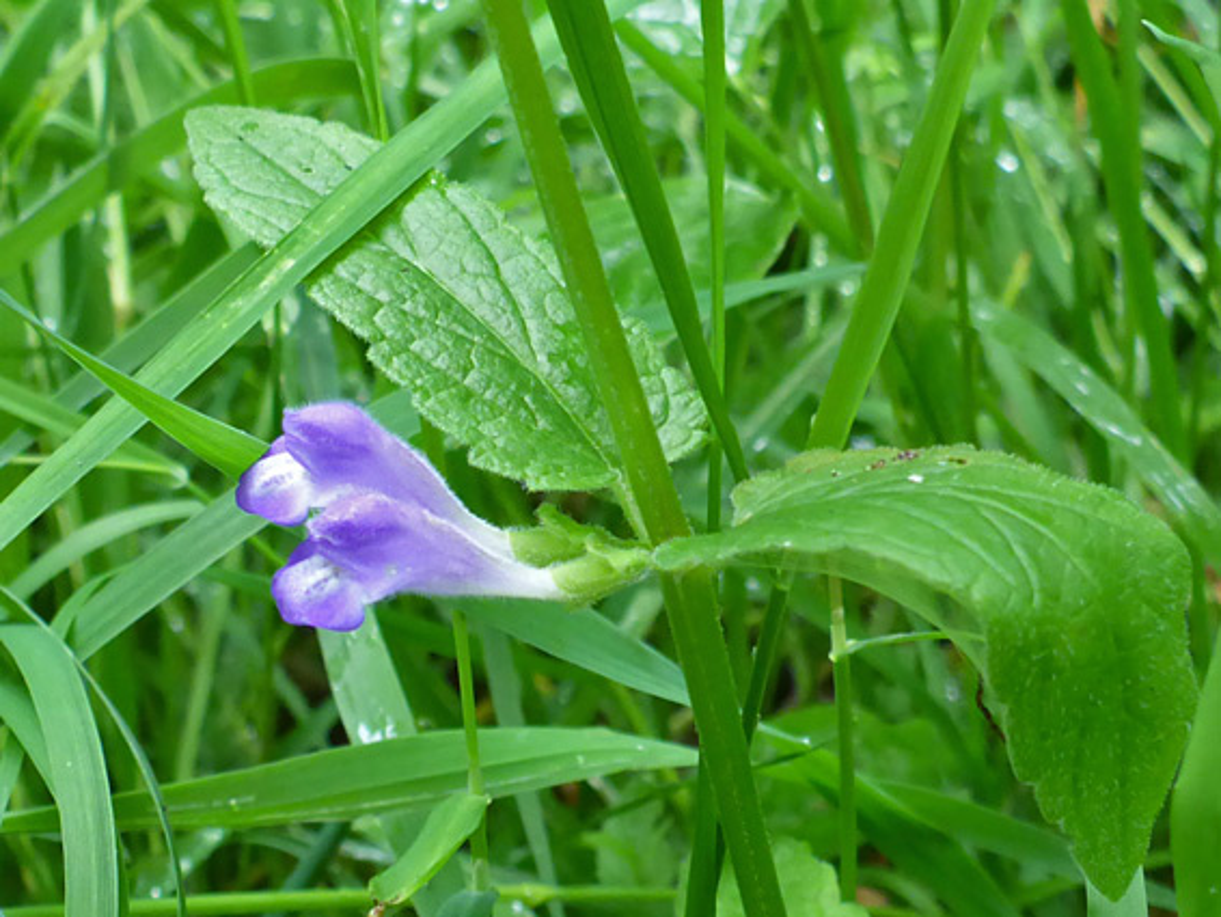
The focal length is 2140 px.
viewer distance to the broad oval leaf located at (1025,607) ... 11.4 cm.
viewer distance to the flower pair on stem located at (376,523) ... 13.2 cm.
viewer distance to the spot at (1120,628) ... 11.5 cm.
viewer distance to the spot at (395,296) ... 14.7 cm.
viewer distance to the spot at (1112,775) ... 11.7 cm.
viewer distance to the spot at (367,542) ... 13.2 cm.
